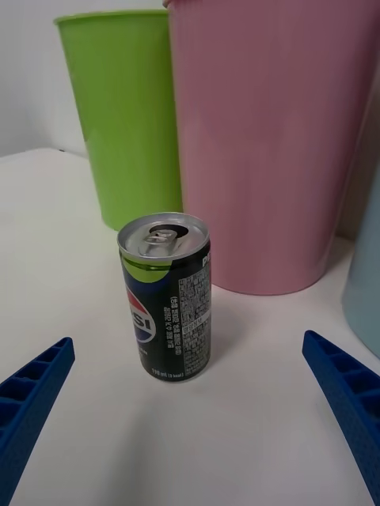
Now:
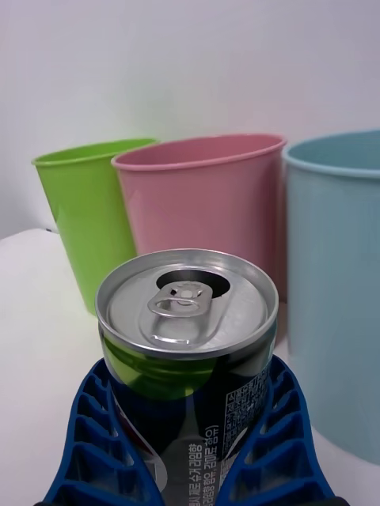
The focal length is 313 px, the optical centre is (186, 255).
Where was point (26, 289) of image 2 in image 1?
[37, 201]
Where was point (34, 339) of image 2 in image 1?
[46, 247]
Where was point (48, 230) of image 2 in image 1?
[61, 150]
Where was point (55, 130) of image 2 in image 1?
hidden
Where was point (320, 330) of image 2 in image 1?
out of view
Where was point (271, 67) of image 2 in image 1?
out of view
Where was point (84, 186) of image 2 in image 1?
[118, 52]
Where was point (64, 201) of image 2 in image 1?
[91, 74]
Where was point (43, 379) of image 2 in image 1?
[55, 284]
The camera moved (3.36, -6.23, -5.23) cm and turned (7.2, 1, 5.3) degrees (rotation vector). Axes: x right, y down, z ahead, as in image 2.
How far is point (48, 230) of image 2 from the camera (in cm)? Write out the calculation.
Same point in image 1: (61, 150)
Lens distortion: small
Without the rotation = (61, 150) rotated by (-7.2, -1, -5.3) degrees = (51, 203)
Parallax in y = 203 - 230 = -27 px
Pixels from centre = 203 - 255 = -52 px
Depth = (focal length * move down - pixels from centre * move ahead) / parallax = (313 * (-6.23) - (-52) * (-5.23)) / (-27) = (-1949.99 - 271.96) / (-27) = -2221.95 / (-27) = 82.3 cm
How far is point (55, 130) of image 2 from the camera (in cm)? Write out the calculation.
Same point in image 1: hidden, so can't triangulate
Depth by eye: about 59.0 cm
